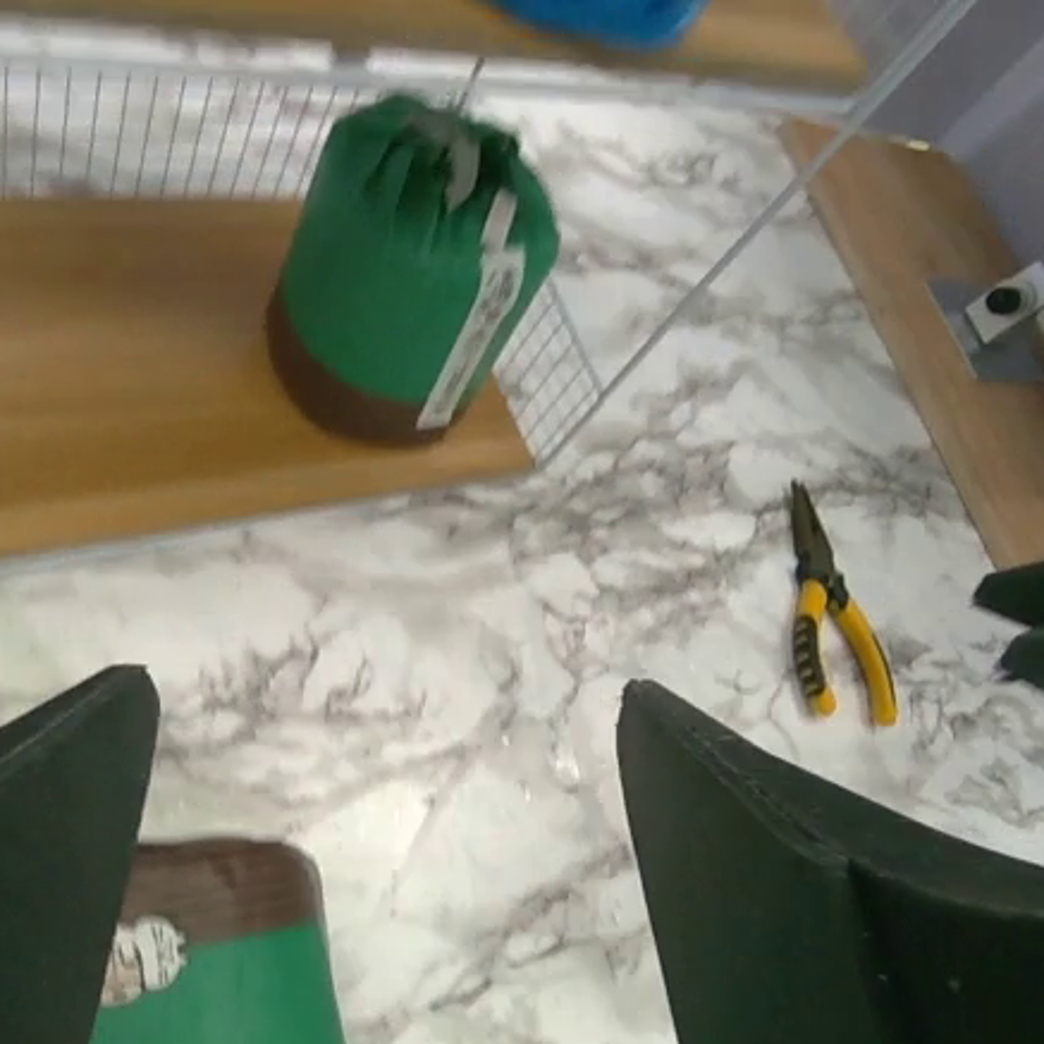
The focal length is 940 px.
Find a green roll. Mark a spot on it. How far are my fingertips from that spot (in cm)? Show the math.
Where the fingertips would meet: pixel (374, 702), depth ≈ 14.9 cm
Green roll: pixel (421, 256), depth ≈ 37.4 cm
Forward = object depth - fingertip depth = 37.4 - 14.9 = 22.5 cm
Right of the fingertips ≈ 0.9 cm
Down from the fingertips ≈ -15.0 cm
Distance = √(forward² + right² + down²) = √(22.5² + 0.9² + (-15.0)²) = 27.1 cm
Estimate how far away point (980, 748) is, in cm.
57.7
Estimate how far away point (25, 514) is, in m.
0.388
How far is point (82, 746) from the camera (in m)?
0.120
